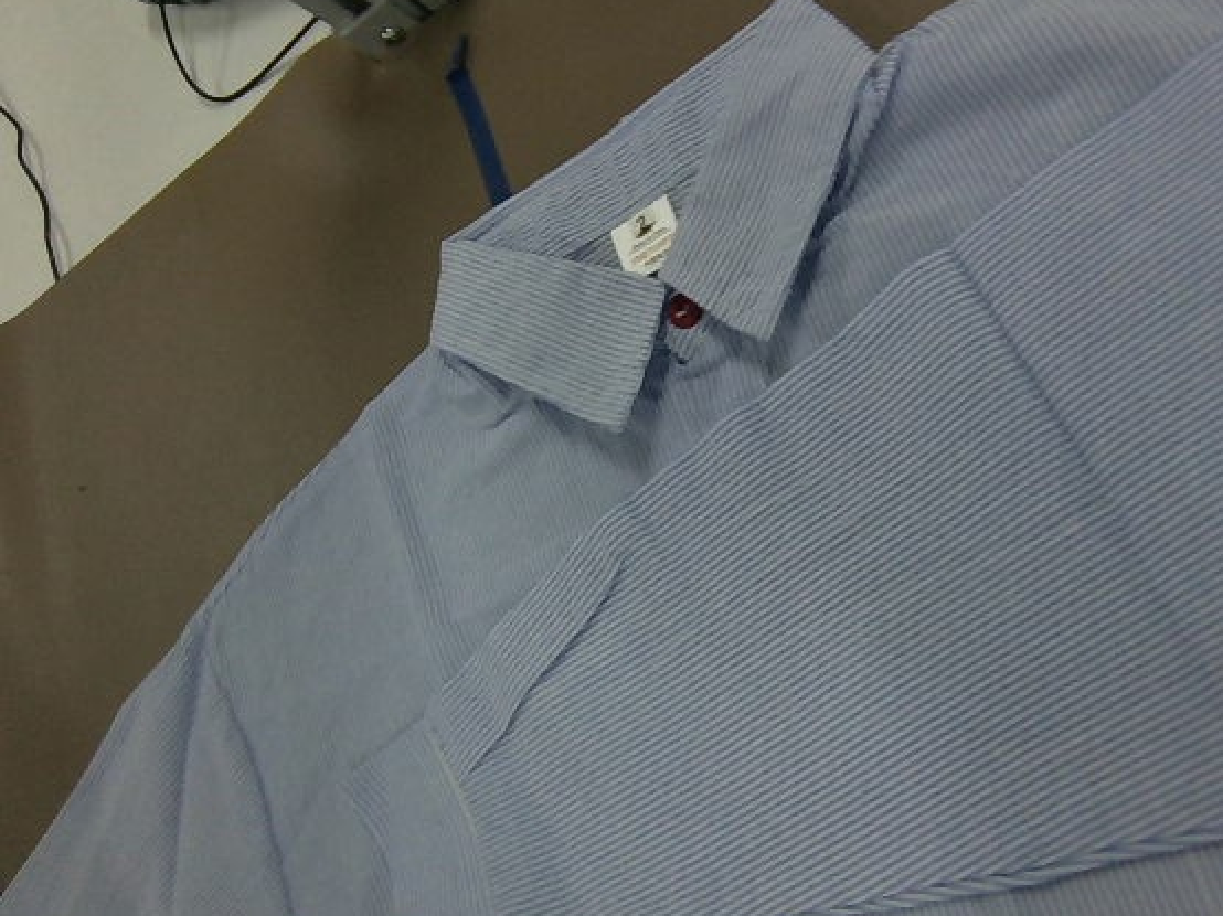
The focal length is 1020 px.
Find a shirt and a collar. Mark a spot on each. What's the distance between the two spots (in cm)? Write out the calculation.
Shirt: pixel (890, 586), depth ≈ 31.0 cm
Collar: pixel (747, 126), depth ≈ 34.3 cm
Offset across the image ≈ 15.6 cm
Depth offset = 34.3 - 31.0 = 3.3 cm
Distance = √(offset across the image² + depth offset²) = √(15.6² + 3.3²) = 15.9 cm
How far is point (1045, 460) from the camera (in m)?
0.292
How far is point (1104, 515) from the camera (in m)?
0.284
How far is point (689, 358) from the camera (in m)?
0.353
